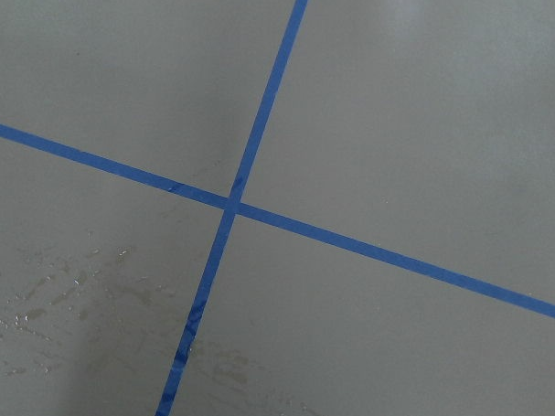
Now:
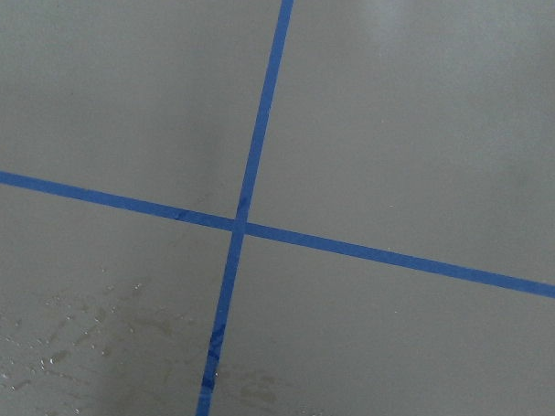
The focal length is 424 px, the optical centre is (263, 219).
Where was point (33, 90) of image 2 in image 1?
[39, 44]
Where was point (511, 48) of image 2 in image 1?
[525, 57]
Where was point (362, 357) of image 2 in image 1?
[339, 349]
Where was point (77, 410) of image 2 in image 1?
[46, 370]
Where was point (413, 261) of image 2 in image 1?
[402, 259]
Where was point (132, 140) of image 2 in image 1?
[133, 106]
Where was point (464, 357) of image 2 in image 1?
[441, 362]
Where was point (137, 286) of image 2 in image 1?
[121, 253]
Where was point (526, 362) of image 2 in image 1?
[502, 373]
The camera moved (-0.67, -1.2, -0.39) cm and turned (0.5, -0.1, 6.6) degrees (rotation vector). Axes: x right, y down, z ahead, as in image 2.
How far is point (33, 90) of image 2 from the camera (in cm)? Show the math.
In image 1: (39, 44)
Lens distortion: small
Without the rotation = (39, 44) rotated by (-0.5, 0.1, -6.6) degrees = (22, 75)
Disparity in y = 75 − 90 = -15 px
Pixels from centre = 75 − 219 = -144 px
Depth = (focal length × move down − pixels from centre × move ahead) ÷ disparity = (424 × (-1.2) − (-144) × (-0.39)) ÷ (-15) = (-508.8 − 56.16) ÷ (-15) = -564.96 ÷ (-15) = 37.7 cm
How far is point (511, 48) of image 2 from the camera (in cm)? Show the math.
In image 1: (525, 57)
Lens distortion: small
Without the rotation = (525, 57) rotated by (-0.5, 0.1, -6.6) degrees = (505, 32)
Disparity in y = 32 − 48 = -16 px
Pixels from centre = 32 − 219 = -187 px
Depth = (focal length × move down − pixels from centre × move ahead) ÷ disparity = (424 × (-1.2) − (-187) × (-0.39)) ÷ (-16) = (-508.8 − 72.93) ÷ (-16) = -581.73 ÷ (-16) = 36.4 cm
